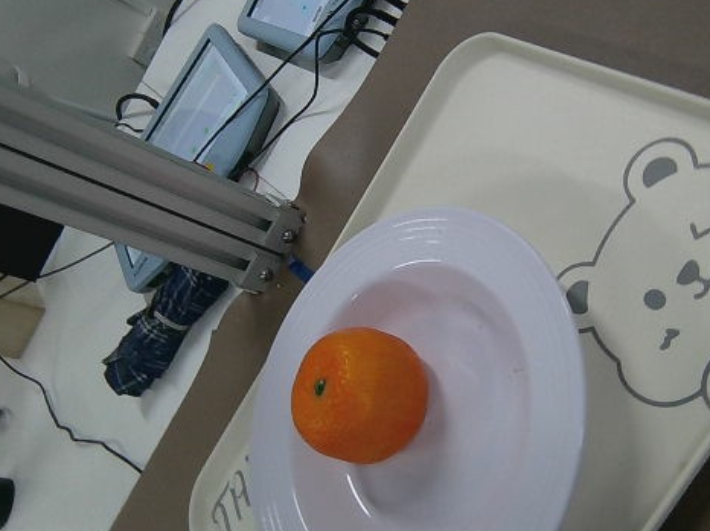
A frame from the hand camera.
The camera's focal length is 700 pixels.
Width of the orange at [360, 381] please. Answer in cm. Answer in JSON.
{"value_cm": 7.0}
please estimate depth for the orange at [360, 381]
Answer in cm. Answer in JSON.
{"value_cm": 34.7}
